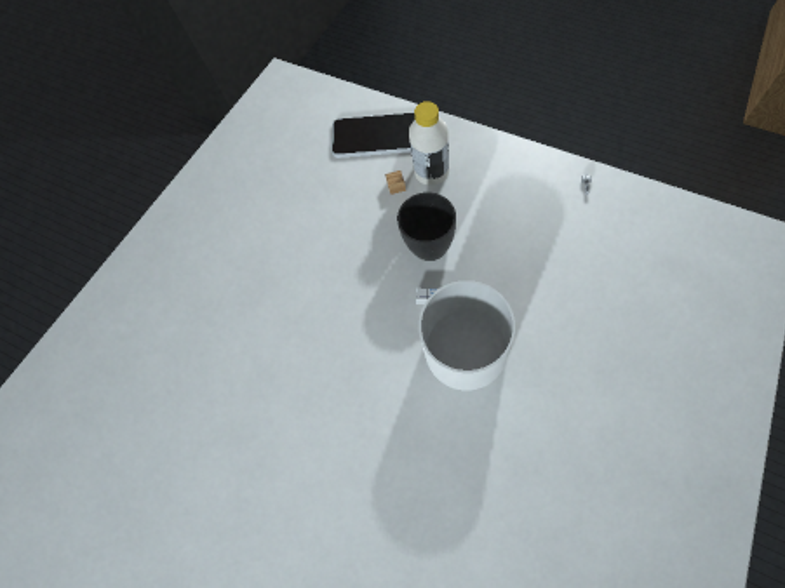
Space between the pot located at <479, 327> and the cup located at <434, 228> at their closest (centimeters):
6.4 centimeters
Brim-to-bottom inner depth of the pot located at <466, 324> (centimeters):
8.6 centimeters
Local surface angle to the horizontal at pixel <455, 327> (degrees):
0°
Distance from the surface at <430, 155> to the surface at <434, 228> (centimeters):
9.8 centimeters
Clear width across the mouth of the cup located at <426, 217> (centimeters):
6.7 centimeters
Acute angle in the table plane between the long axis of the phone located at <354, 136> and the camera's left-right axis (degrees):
2°
